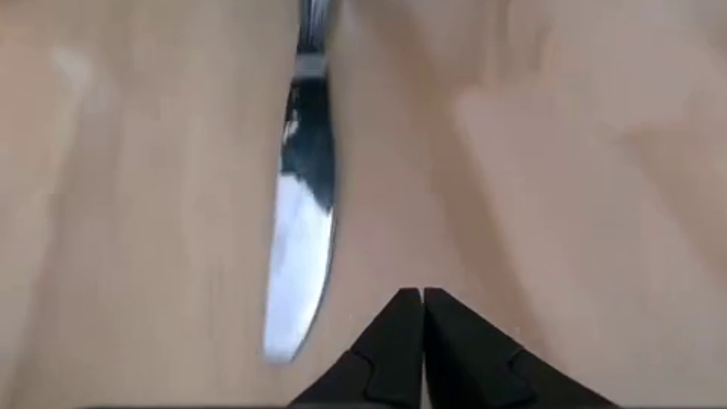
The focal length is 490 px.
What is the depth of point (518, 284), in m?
0.127
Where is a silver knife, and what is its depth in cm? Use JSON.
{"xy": [302, 247], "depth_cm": 14.1}
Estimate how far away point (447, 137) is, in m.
0.159
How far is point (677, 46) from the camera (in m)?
0.169
